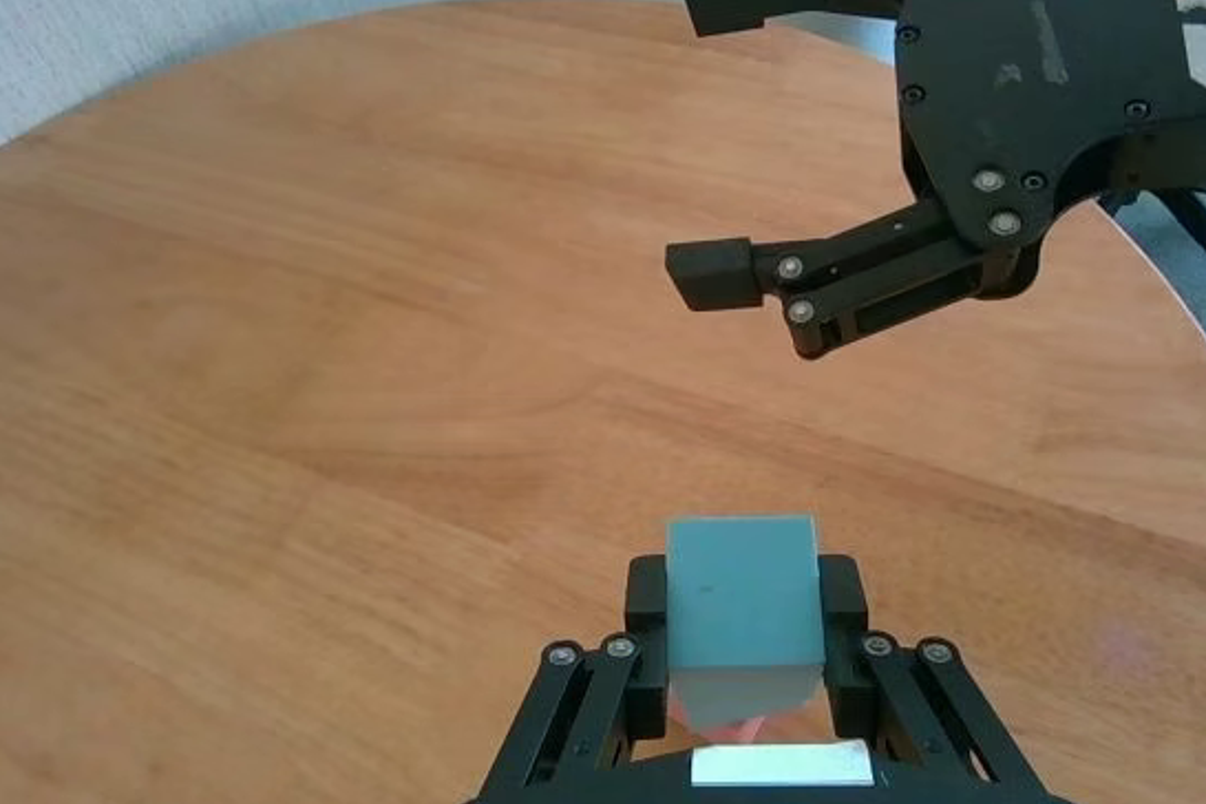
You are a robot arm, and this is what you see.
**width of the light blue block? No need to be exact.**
Approximately 1 inch.

